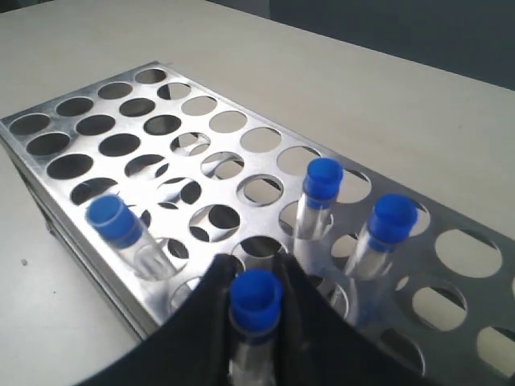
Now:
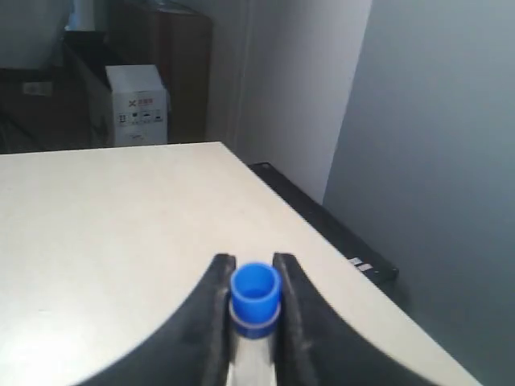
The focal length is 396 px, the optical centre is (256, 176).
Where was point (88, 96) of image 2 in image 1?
out of view
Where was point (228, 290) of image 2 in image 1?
on the gripper
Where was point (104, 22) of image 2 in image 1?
out of view
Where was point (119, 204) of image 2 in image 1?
[42, 42]
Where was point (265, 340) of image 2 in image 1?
moved
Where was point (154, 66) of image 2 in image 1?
out of view
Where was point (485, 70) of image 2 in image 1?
out of view
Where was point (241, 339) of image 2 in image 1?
moved
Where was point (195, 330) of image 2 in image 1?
on the gripper
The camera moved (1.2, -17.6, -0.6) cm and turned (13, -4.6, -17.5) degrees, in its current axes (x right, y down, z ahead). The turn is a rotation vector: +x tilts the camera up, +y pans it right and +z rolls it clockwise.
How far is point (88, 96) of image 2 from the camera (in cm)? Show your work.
Match in image 1: out of view, so can't triangulate
Estimated depth: about 169.2 cm
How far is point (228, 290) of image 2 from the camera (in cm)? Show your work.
Match in image 1: it moves with the camera, so can't triangulate
Estimated depth: about 9.4 cm
